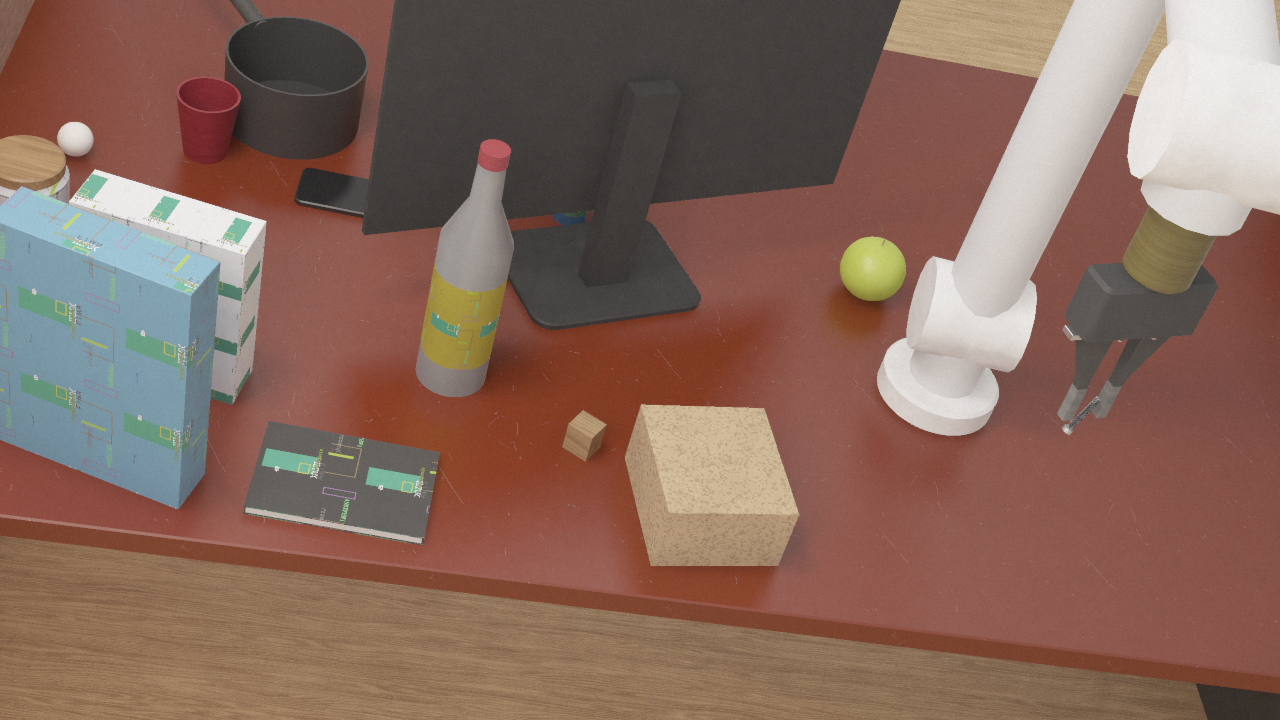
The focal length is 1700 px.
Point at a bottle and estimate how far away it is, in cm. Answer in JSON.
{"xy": [468, 283], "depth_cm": 170.7}
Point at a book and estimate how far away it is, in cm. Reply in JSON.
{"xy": [343, 483], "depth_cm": 167.4}
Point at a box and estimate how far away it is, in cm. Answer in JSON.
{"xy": [709, 486], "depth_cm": 168.3}
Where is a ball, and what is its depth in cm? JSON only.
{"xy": [75, 139], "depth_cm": 194.0}
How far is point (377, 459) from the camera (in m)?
1.708
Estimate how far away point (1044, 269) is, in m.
2.235
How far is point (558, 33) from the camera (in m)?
1.736
